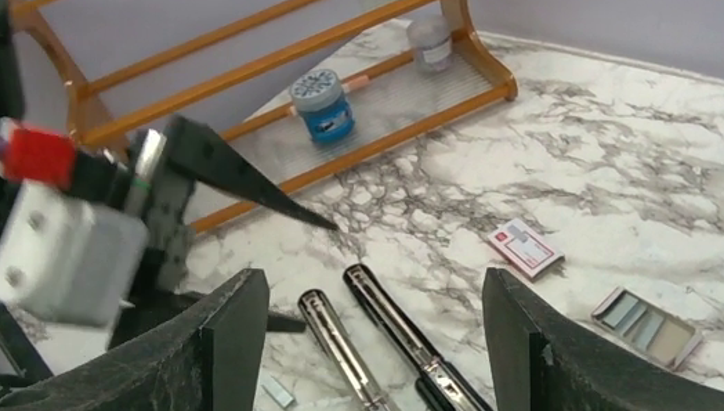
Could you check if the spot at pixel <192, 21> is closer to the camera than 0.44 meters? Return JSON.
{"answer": false}

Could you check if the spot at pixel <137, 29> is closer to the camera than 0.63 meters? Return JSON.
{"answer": false}

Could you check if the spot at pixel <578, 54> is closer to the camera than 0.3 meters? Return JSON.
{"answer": false}

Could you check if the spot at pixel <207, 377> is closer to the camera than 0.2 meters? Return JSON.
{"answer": true}

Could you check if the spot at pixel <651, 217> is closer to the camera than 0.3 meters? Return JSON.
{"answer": false}

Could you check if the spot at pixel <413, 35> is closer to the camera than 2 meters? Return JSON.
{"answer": true}

